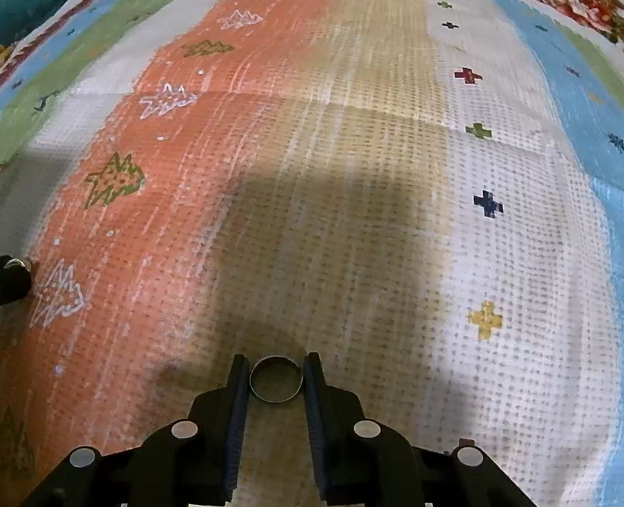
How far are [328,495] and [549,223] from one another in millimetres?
163

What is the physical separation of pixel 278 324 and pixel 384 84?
6.35 inches

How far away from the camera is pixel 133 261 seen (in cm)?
13.5

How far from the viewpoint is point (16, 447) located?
91 millimetres

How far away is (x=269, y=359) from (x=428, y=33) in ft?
0.93

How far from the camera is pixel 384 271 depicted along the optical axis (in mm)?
134

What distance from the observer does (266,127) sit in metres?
0.17

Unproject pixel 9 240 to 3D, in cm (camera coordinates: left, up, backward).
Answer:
(18.0, 1.4, -14.2)

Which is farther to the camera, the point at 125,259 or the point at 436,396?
the point at 125,259

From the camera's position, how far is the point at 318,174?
0.16 meters

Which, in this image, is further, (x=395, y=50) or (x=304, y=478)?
(x=395, y=50)

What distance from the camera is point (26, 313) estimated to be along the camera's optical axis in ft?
0.40

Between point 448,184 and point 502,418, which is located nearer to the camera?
point 502,418

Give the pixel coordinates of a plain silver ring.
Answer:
(275, 379)

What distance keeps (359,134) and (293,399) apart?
0.13 m

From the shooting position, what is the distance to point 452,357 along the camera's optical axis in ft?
0.39

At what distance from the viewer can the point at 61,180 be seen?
0.527 feet

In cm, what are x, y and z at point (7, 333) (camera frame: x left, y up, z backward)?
(15.5, -3.7, -11.6)
